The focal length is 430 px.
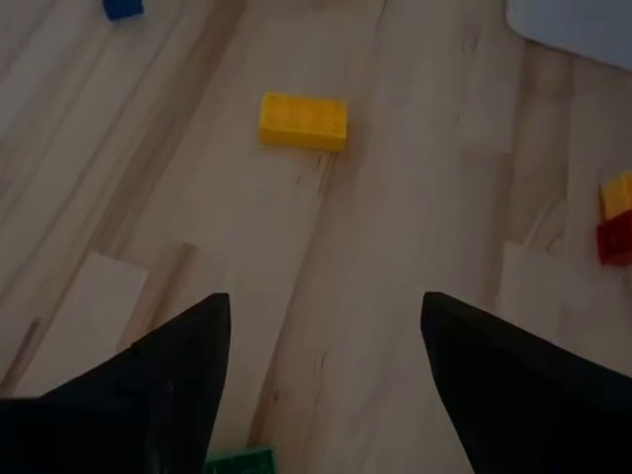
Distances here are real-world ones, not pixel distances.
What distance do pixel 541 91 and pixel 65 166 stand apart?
39.2cm

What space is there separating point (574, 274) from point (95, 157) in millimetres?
358

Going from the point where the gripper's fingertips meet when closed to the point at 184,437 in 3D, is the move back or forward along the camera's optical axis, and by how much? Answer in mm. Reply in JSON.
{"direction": "back", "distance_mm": 36}

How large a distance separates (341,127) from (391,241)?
9.0 cm

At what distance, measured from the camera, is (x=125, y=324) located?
25.7 cm

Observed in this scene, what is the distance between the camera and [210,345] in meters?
0.086

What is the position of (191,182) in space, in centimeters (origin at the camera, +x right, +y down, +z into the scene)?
(-8.8, -3.9, 29.8)

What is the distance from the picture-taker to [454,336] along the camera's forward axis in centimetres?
9.0

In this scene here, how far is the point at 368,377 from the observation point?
10.67 inches

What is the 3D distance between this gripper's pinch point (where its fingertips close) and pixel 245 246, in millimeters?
186

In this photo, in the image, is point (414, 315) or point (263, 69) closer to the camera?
point (414, 315)

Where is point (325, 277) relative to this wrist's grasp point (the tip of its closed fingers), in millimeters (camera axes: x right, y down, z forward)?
(2, 7, 180)

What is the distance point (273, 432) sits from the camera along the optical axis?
0.250 m

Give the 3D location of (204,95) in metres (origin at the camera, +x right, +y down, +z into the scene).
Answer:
(-0.086, -0.109, 0.326)

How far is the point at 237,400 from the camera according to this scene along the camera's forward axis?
253mm

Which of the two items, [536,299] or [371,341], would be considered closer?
[371,341]

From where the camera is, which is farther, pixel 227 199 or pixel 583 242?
pixel 583 242

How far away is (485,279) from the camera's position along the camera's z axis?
30.9 cm

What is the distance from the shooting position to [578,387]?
62 mm

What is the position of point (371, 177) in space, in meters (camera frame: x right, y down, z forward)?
(0.041, -0.045, 0.324)

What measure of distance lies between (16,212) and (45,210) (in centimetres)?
1.8

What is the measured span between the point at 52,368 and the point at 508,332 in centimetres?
25.6

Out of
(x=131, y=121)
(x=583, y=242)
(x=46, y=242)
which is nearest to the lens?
(x=46, y=242)

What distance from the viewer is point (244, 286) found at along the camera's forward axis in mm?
278

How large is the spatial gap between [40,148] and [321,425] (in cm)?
26.7

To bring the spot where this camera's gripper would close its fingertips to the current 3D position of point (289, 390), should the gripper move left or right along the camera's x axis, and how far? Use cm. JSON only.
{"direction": "left", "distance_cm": 2.1}

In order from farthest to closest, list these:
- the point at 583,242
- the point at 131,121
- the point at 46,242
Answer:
the point at 583,242
the point at 131,121
the point at 46,242
